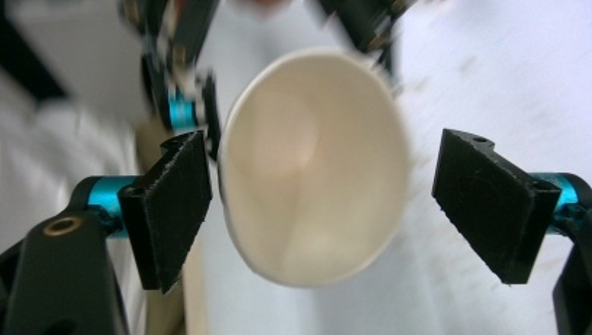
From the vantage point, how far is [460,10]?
314 millimetres

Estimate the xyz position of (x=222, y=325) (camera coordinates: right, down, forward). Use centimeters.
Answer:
(-4.9, 10.6, 21.1)

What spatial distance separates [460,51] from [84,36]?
1.330 metres

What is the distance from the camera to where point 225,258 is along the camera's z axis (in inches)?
8.95

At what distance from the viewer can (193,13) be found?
123mm

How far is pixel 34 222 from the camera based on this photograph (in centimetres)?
24.4

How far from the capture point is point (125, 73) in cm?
108.7

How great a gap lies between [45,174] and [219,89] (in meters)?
0.162

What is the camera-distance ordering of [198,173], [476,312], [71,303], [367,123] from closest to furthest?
1. [71,303]
2. [198,173]
3. [367,123]
4. [476,312]

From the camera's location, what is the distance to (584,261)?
0.060m

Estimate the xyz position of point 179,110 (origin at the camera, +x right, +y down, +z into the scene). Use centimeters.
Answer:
(-4.9, -2.4, 13.2)

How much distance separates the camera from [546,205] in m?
0.067

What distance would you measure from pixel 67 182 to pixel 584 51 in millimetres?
482

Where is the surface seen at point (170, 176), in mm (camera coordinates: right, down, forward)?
(-31, 2, 79)

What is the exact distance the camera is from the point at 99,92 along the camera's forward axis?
1053 mm

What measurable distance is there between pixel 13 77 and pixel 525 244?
509 mm

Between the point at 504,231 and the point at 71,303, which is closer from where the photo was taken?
the point at 71,303

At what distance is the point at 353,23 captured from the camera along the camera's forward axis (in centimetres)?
14.2

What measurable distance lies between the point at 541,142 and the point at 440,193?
21.7 cm

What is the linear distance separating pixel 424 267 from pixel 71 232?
21.6 cm

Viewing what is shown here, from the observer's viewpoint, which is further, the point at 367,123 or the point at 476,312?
the point at 476,312

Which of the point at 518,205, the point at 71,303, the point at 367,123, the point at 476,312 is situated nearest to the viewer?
the point at 71,303

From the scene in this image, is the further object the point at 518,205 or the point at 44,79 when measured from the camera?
the point at 44,79
